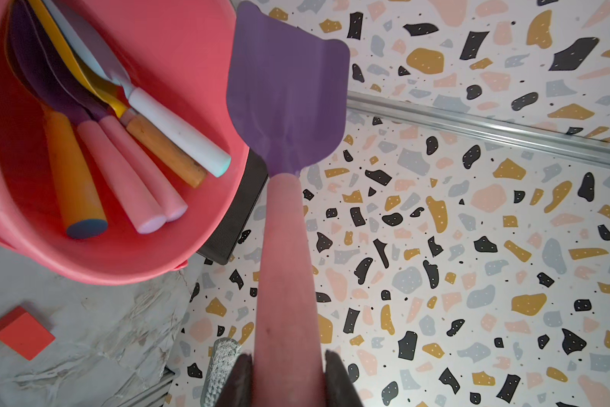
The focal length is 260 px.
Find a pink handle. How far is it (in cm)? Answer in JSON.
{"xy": [139, 204], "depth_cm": 21.4}
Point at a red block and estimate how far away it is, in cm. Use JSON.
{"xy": [18, 330], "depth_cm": 28.2}
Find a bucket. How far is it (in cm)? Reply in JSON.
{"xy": [167, 24], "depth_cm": 21.1}
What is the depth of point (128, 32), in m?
0.231
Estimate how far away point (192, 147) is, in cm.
25.1
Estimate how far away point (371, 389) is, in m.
0.549
